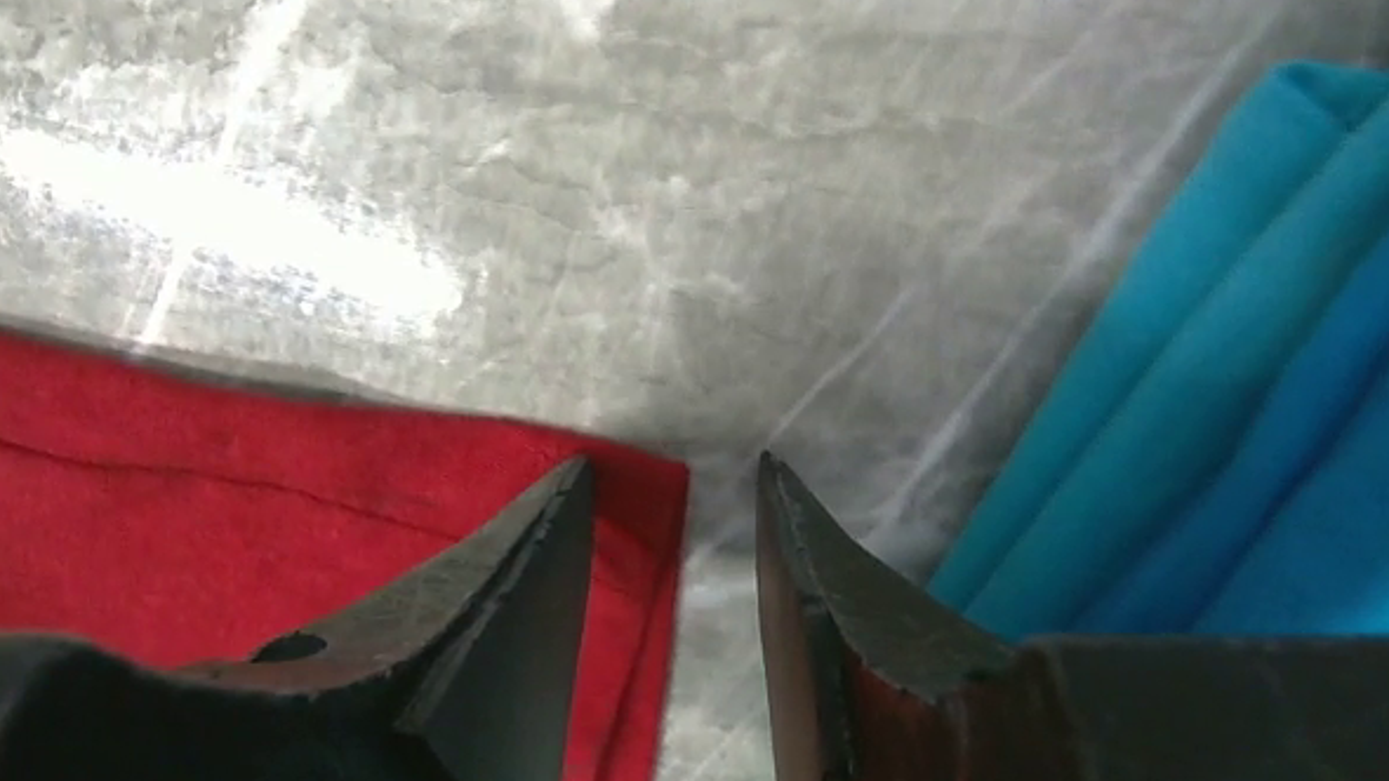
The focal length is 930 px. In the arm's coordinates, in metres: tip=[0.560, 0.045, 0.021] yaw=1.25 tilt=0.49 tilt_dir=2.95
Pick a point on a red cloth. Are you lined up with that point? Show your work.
Red cloth: at (170, 521)
Spot straight below the gripper: (671, 471)
Offset right in the picture: about -0.089 m
Offset up in the picture: about -0.014 m
Picture right, in the arm's axes = (cos(yaw), sin(yaw)) = (cos(1.25), sin(1.25)) = (0.315, 0.949)
Picture up, in the arm's axes = (-sin(yaw), cos(yaw)) = (-0.949, 0.315)
Move = offset right * picture right + offset up * picture up = -0.089 * (0.315, 0.949) + (-0.014) * (-0.949, 0.315) = (-0.015, -0.089) m
New position = tip + move = (0.560, 0.045) + (-0.015, -0.089) = (0.545, -0.044) m
Distance to move = sqrt((-0.015)^2 + (-0.089)^2) = 0.090 m
Lined up (within 0.02 m)? 0.090 >= 0.02, so no
